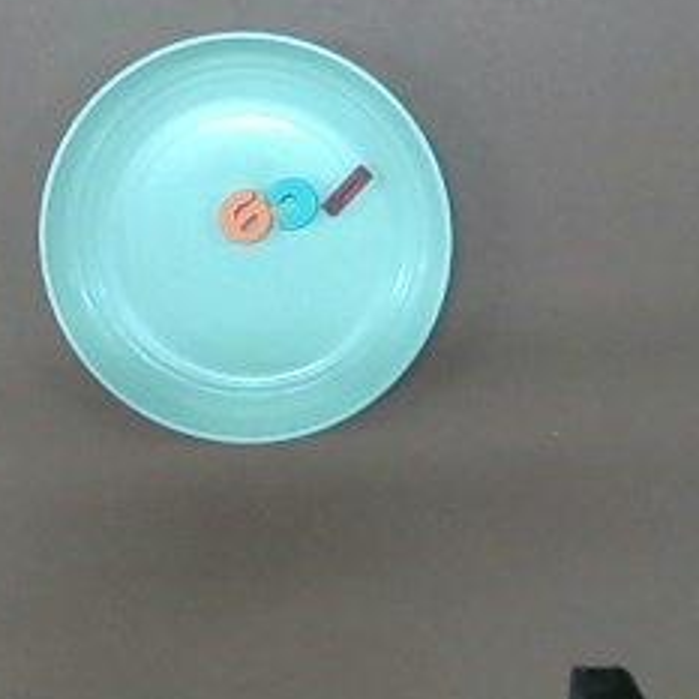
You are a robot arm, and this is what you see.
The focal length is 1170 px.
Query: Set the gripper width for the green plate: how wide is it? Measure in mm. No need to be exact. Just the number.
Result: 198
Query: How far off is the green plate from whoever took this picture? Measure in mm. No need to be exact. Just the number.
Result: 578
